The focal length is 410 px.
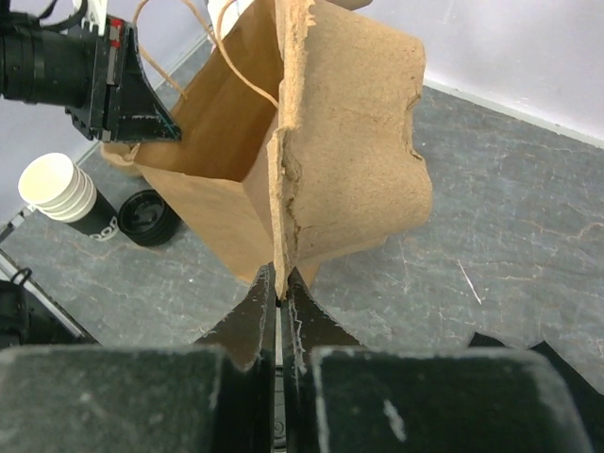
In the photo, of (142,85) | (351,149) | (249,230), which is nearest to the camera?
(351,149)

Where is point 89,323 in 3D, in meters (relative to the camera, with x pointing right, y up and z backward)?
(-0.343, -0.156, -0.638)

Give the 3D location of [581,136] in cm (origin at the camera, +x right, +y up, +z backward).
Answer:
(45.5, 14.7, -68.0)

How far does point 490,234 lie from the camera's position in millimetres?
622

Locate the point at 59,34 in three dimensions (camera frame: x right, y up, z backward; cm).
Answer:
(-18.7, 14.8, -30.5)

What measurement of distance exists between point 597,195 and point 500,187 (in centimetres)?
13.5

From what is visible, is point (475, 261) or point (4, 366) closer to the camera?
point (4, 366)

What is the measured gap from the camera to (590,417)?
17.87 inches

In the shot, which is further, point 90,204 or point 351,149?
point 90,204

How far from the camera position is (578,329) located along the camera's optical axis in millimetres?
545

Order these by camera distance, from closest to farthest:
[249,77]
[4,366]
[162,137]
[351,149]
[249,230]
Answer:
[4,366], [351,149], [162,137], [249,230], [249,77]

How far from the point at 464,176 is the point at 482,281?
7.07 inches

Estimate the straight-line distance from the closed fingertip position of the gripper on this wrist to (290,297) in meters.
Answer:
0.041

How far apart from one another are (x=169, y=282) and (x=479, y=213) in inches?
19.76

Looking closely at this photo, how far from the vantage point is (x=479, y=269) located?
59.9 cm

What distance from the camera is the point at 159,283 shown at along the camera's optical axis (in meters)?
0.654

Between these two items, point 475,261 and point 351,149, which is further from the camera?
point 475,261

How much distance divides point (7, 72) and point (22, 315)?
1.296 ft

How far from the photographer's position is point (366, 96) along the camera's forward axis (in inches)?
4.39

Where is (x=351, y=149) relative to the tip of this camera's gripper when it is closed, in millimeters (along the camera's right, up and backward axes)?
(21, 37, 43)

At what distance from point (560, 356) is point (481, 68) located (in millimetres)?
478

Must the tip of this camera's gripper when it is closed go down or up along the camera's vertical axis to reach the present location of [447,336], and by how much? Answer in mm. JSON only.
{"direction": "down", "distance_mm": 132}

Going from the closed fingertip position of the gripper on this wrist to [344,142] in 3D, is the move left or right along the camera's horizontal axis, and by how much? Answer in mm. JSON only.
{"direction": "right", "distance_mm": 19}

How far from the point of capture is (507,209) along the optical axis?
0.638 meters

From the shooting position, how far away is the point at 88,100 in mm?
317

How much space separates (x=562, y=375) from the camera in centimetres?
48.8

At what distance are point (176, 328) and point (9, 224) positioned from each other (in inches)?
17.55
